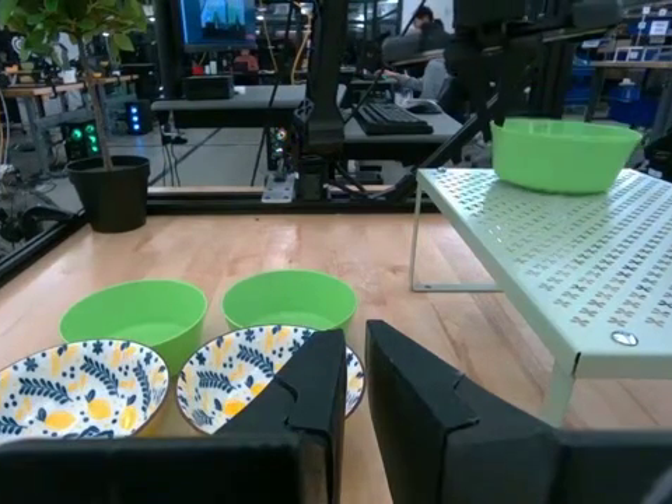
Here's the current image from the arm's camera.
Looking at this photo, what's the depth of the surface at (24, 81) (metres)? A rough figure will do. Answer: about 3.50 m
I need the actual distance from the surface at (24, 81) to the surface at (258, 261), not the on-screen one. Measure in metres. A rough figure will do. Answer: about 4.03 m
depth check: the surface at (81, 315) vs the surface at (182, 90), which is farther Answer: the surface at (182, 90)
Any idea how far the surface at (654, 42) is from the surface at (48, 182) (metres)? A rough figure will do. Answer: about 5.18 m
